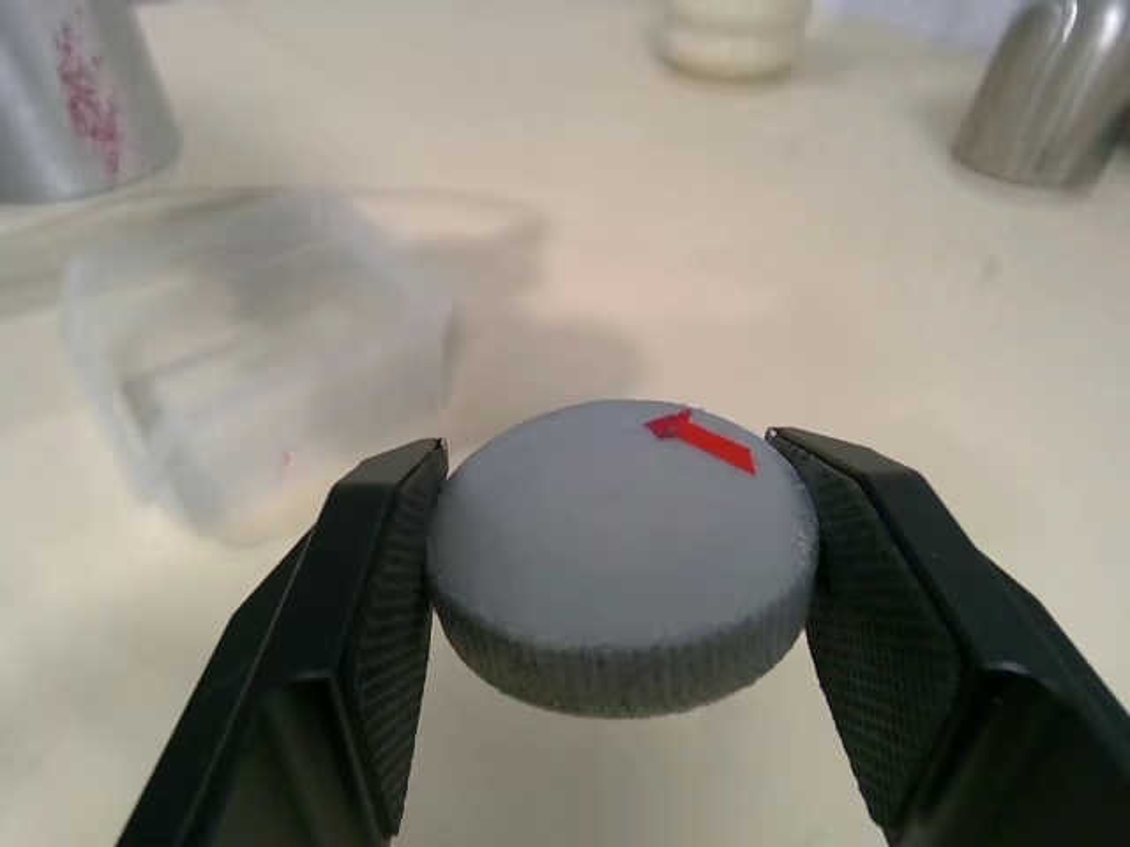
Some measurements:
**Determine whether the round grey lid is narrower than 1.9 cm.**
No.

**How far into the scene is the round grey lid, counting from the camera (centimeters)? Roughly is fine. Tell me briefly.**
8 cm or so.

